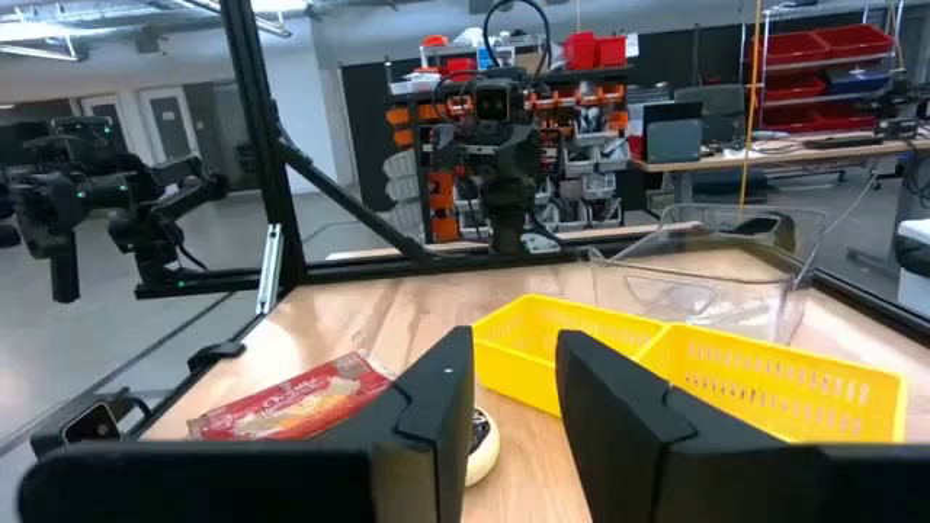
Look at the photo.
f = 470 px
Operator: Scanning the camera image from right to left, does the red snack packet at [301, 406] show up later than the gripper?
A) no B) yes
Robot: B
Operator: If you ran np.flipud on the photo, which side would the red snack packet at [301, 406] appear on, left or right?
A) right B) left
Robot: B
